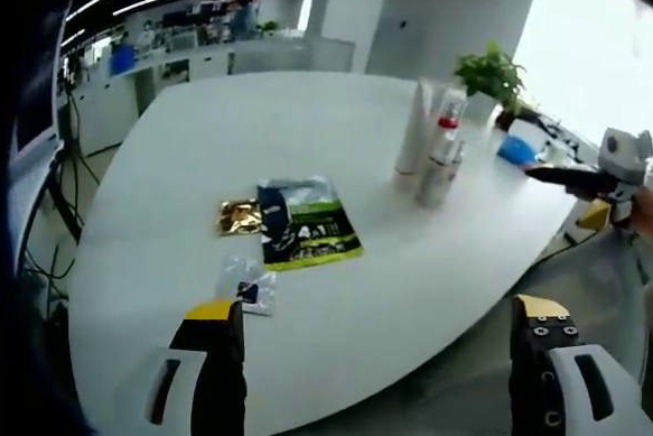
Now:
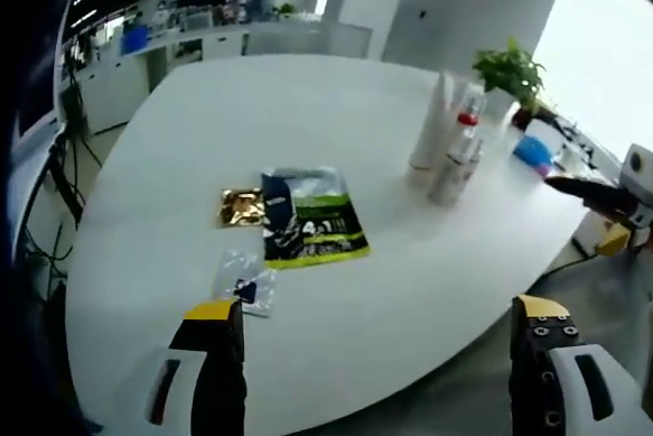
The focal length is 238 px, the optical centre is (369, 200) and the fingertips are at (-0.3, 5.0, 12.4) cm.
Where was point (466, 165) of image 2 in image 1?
[449, 166]
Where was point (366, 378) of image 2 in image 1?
[364, 371]
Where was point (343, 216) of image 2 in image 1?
[336, 220]
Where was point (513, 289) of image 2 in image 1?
[502, 285]
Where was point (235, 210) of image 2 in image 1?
[234, 219]
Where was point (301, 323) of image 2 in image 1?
[301, 320]
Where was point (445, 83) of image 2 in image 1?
[423, 90]
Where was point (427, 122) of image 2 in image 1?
[409, 129]
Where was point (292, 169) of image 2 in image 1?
[286, 180]
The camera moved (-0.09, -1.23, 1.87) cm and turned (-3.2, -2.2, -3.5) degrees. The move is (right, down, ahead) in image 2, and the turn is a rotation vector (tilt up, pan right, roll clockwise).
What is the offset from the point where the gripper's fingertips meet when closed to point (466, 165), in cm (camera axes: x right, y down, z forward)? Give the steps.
Match in image 1: (449, 166)
Lens distortion: small
Corrected for the turn = (449, 166) rotated by (3.2, 2.2, 3.5) degrees = (462, 157)
Shift in y = 157 - 165 = -8 px, too small to triangulate
Depth by eye ≈ 30.5 cm
Right of the camera ≈ 13.3 cm
Down from the camera ≈ -4.8 cm
Offset = (right, down, depth) - fingertips = (13.3, -4.8, 30.5) - (-0.3, 5.0, 12.4) = (13.6, -9.8, 18.1) cm
Would closing now pinch that exact spot? no
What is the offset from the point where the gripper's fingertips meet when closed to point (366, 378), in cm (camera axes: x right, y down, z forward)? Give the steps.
Match in image 1: (364, 371)
Lens distortion: too large to triangulate
Depth by eye ≈ 16.6 cm
Right of the camera ≈ -0.2 cm
Down from the camera ≈ 15.6 cm
Offset = (right, down, depth) - fingertips = (-0.2, 15.6, 16.6) - (-0.3, 5.0, 12.4) = (0.1, 10.6, 4.2) cm
Would closing now pinch that exact spot? no
